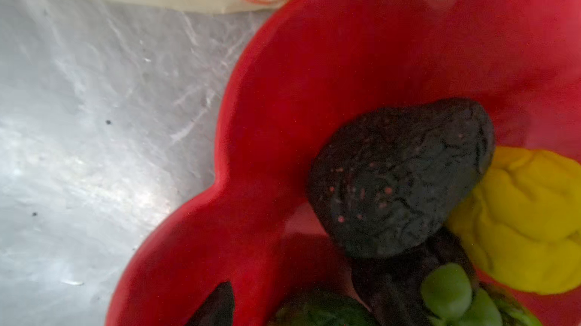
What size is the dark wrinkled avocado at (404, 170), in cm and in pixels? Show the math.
Real span ≈ 7.9 cm
Edge pixels: (320, 220), (490, 121)
Apparent span = √((490 − 320)² + (220 − 121)²) = 197 px
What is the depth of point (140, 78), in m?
0.101
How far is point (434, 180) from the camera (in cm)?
9.1
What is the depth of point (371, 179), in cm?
8.7
